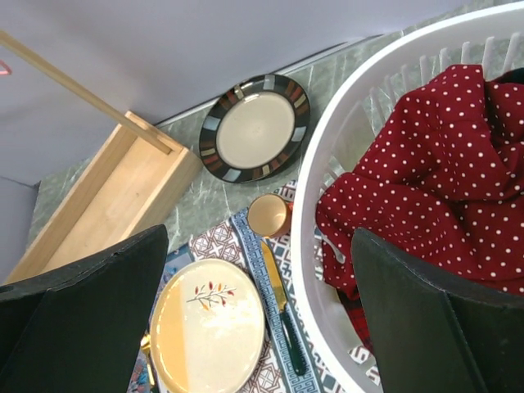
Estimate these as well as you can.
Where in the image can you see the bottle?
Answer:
not in frame
round white plastic basket visible? Yes or no?
Answer:
yes
Where in the image do you see a red white-dotted skirt, and how far from the camera (in centimeters)?
Answer:
(426, 197), 28.7 centimeters
